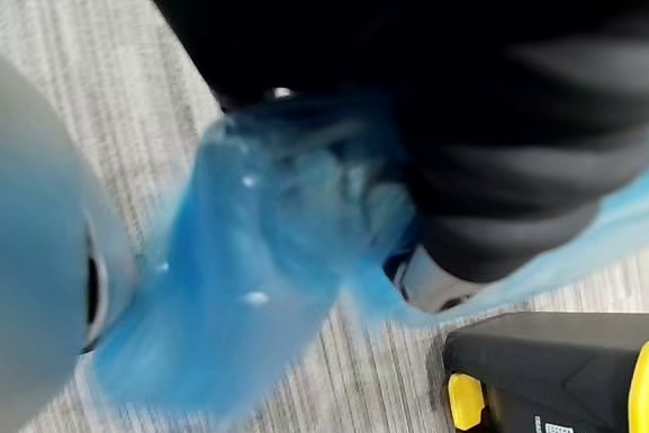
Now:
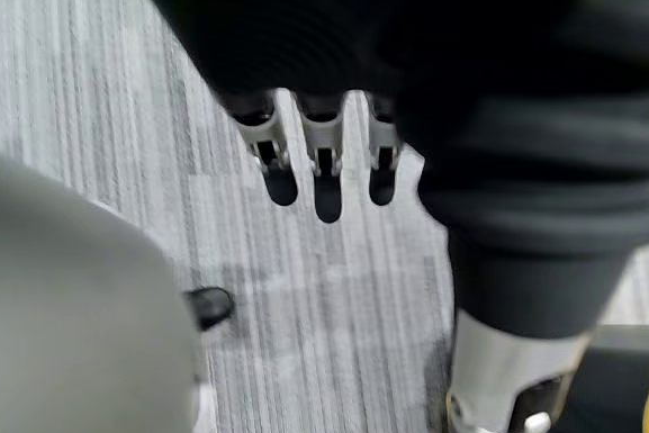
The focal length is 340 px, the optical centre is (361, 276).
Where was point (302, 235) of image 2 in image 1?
hidden
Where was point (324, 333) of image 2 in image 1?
[342, 348]
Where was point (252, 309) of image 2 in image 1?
hidden
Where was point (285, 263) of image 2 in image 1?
hidden
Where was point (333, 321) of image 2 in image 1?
[349, 335]
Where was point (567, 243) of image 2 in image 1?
on the gripper
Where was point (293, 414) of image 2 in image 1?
[324, 423]
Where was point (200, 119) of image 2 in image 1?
hidden
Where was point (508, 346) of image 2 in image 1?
on the gripper
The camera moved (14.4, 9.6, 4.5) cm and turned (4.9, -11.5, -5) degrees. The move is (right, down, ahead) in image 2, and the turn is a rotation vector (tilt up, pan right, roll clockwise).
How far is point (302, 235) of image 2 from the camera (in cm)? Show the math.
In image 1: hidden, so can't triangulate
Estimated depth ≈ 59.5 cm
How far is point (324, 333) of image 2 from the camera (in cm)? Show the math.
In image 1: (342, 348)
Lens distortion: small
Corrected for the turn = (342, 348) rotated by (-4.9, 11.5, 5) degrees = (403, 381)
Shift in x = 403 − 324 = 79 px
Pixels from centre = 403 − 361 = 42 px
Depth = (focal length × move right − pixels from centre × move ahead) / shift = (340 × 14.4 − 42 × 4.5) / 79 = (4896 − 189) / 79 = 4707 / 79 = 59.6 cm
